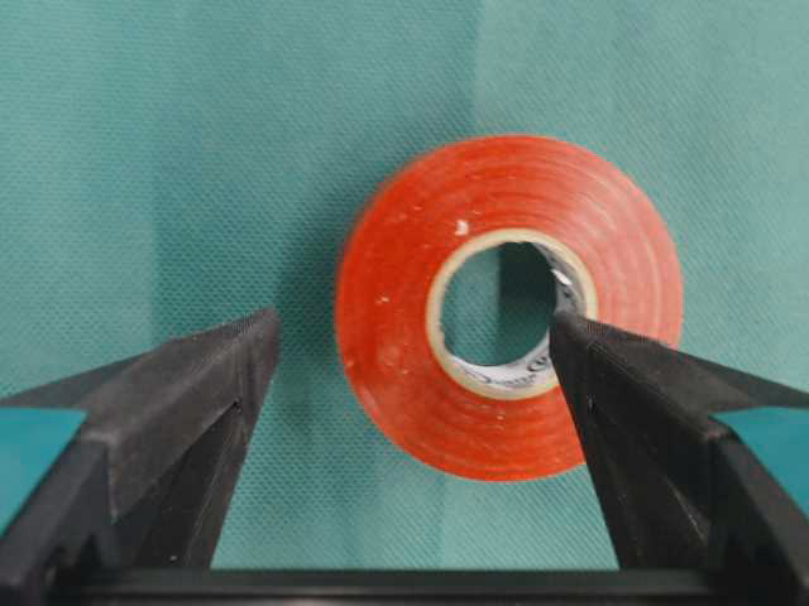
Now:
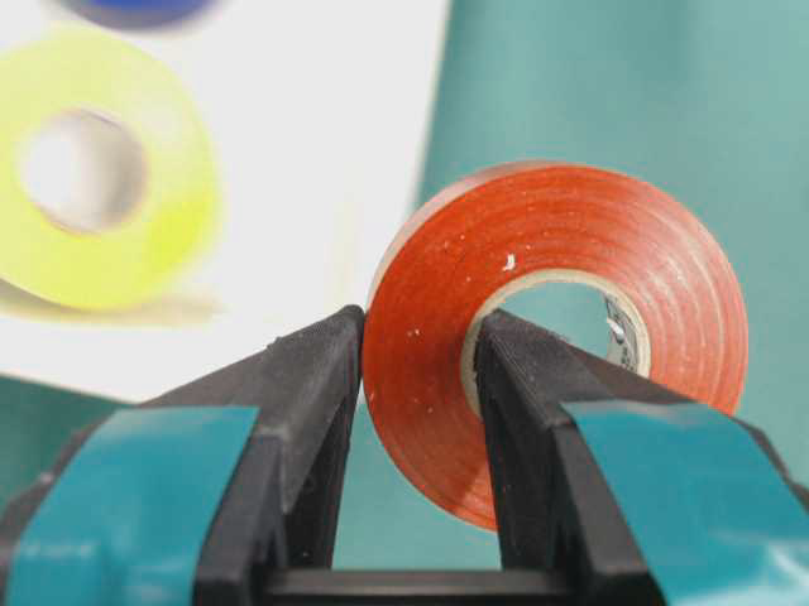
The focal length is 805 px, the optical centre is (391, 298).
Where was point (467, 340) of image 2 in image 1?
moved
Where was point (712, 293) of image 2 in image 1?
moved
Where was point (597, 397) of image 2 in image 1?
on the gripper
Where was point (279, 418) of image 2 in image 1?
on the gripper
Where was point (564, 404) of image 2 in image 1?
on the gripper
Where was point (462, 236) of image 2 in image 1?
moved
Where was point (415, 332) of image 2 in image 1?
moved
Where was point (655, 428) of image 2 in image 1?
on the gripper
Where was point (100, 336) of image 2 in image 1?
out of view
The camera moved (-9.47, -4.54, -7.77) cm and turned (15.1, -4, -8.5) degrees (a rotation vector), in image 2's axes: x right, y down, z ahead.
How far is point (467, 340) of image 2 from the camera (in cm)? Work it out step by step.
Same point in image 1: it moved, so can't triangulate
Depth ≈ 14.0 cm
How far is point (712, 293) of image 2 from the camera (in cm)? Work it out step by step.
Same point in image 1: it moved, so can't triangulate
Depth ≈ 13.8 cm
